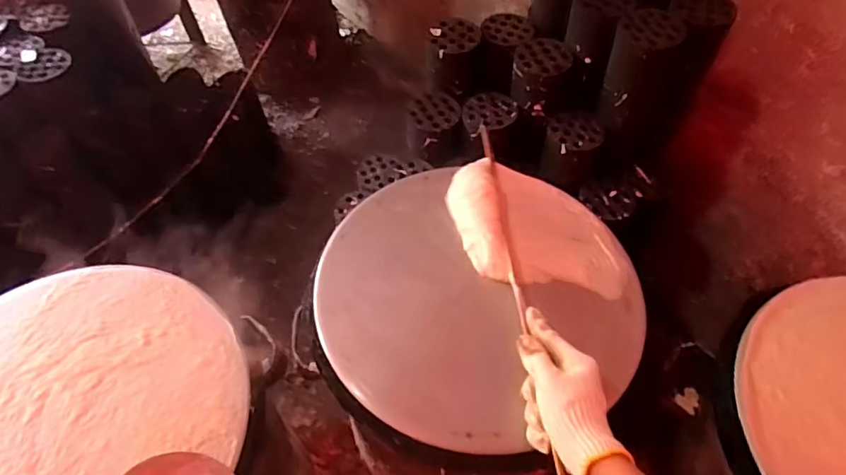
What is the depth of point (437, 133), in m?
0.94
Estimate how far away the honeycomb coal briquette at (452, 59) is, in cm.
96.5
